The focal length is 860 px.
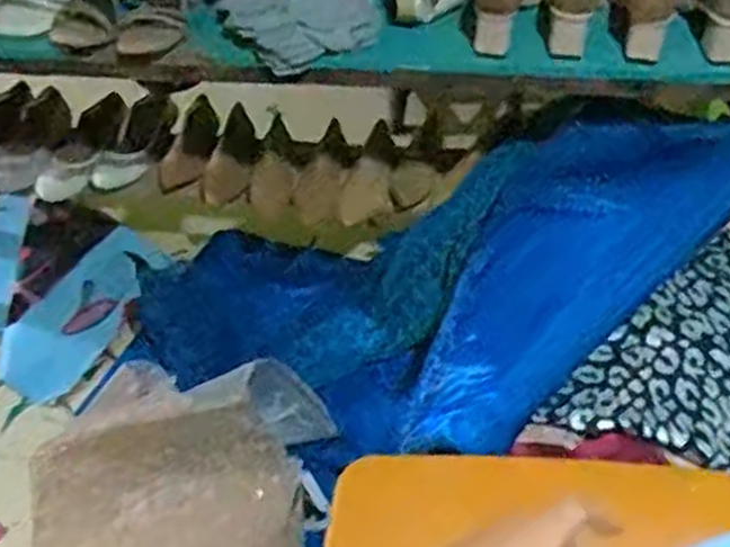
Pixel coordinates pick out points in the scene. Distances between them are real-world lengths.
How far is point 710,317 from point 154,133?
3.373 ft

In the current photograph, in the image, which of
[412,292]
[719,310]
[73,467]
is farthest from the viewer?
[412,292]

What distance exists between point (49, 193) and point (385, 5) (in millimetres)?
635

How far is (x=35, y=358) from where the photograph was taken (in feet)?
5.029

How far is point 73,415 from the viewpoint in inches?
57.58

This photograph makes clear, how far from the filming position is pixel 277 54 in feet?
3.734

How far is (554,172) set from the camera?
3.959 ft

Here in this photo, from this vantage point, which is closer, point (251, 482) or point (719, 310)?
point (719, 310)

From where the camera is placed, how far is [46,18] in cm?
119.5

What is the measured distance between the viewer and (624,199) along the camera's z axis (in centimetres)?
110.4

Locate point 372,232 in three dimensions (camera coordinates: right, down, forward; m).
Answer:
(0.013, -0.074, 1.542)

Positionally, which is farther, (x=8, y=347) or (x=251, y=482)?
(x=8, y=347)

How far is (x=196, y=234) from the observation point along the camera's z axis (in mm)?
1708

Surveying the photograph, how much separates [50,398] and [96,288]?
0.217 meters

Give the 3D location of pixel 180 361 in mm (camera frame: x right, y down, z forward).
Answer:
(-317, 152, 1494)

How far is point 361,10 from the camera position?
3.733ft

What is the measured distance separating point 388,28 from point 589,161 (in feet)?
1.086

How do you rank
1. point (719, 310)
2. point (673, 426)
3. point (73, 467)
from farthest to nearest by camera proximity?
point (73, 467)
point (719, 310)
point (673, 426)

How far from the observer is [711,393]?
0.850 metres

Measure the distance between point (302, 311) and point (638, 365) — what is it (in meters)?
0.764

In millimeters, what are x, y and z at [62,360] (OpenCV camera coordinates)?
(-529, 153, 1525)

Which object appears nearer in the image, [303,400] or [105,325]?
[303,400]

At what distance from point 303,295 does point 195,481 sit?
1.285 ft
